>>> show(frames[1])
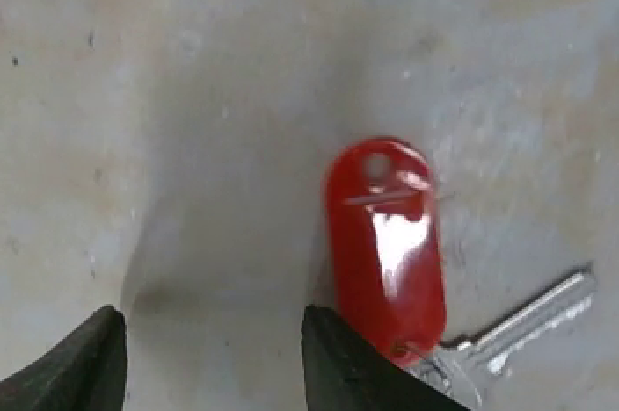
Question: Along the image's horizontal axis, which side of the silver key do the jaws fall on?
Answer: Left.

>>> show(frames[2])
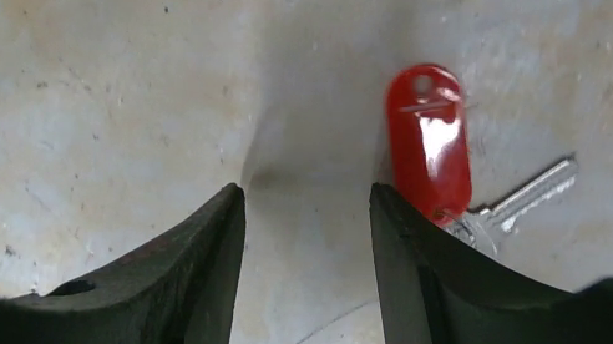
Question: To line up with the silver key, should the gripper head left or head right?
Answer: Right.

